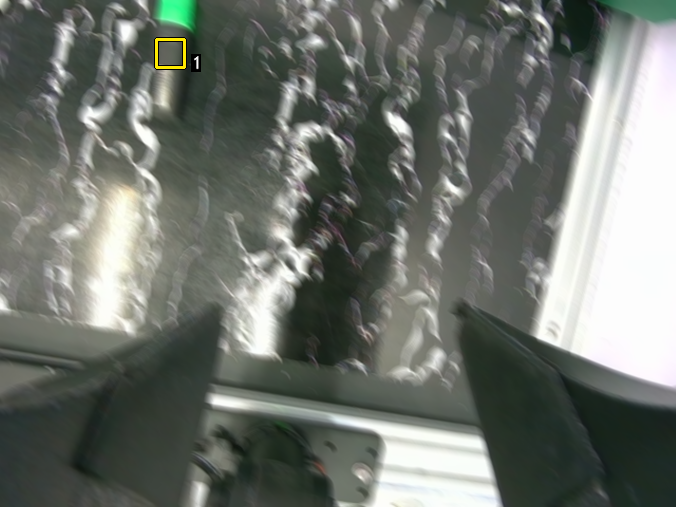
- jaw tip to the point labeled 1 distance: 30.2 centimeters.
